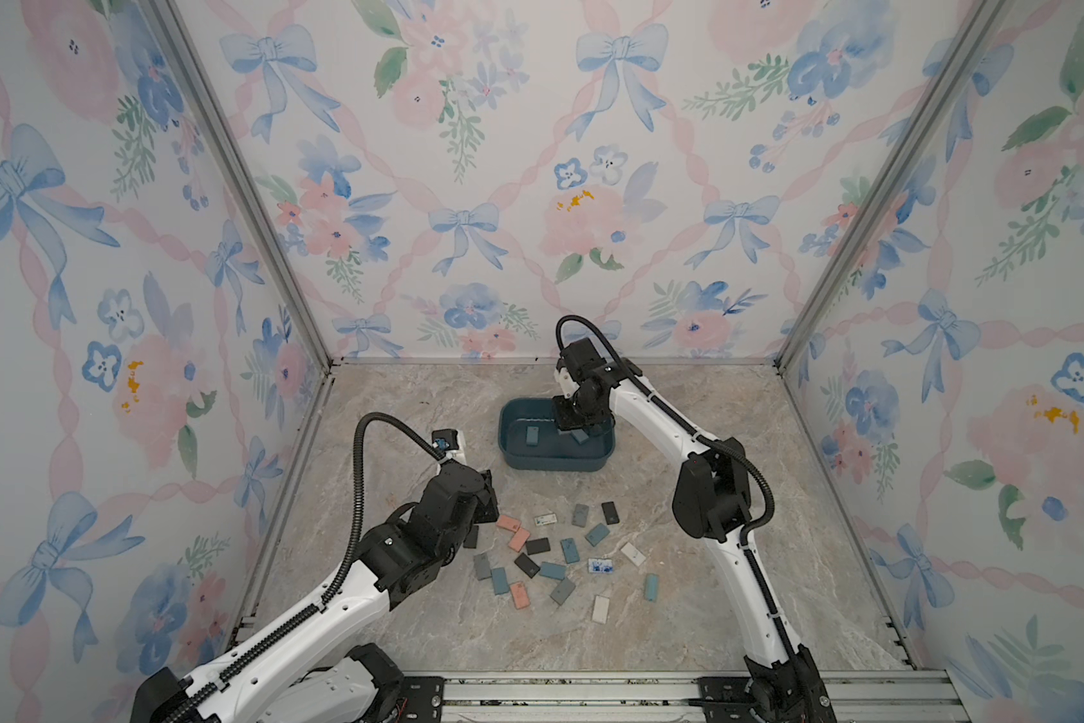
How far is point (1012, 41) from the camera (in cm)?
68.2
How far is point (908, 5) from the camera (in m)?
0.715
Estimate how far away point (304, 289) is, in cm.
108.6
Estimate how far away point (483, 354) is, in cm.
125.2
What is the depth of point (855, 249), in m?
0.979
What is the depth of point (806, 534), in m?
0.934
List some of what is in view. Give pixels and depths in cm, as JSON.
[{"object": "black eraser", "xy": [609, 510], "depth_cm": 96.5}, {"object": "blue eraser", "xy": [571, 555], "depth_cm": 90.4}, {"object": "grey eraser", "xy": [482, 562], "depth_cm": 90.0}, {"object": "black eraser", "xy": [524, 563], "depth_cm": 89.9}, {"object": "teal eraser", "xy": [500, 576], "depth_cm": 88.5}, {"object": "aluminium base rail", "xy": [575, 722], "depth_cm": 74.2}]
